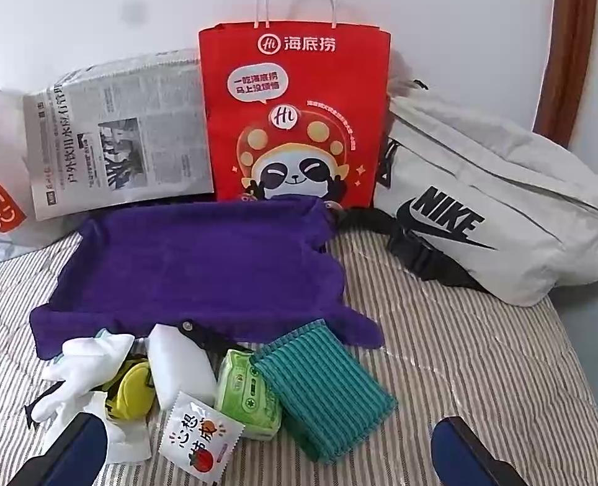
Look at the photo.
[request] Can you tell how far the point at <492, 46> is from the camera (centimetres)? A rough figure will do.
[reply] 51
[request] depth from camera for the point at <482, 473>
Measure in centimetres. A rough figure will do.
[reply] 7
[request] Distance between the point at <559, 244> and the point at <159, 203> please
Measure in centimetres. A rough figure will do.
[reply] 53
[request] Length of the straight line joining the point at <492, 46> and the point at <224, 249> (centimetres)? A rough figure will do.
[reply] 53
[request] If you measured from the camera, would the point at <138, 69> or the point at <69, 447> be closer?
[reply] point at <69, 447>
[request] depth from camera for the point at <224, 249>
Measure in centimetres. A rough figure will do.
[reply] 50
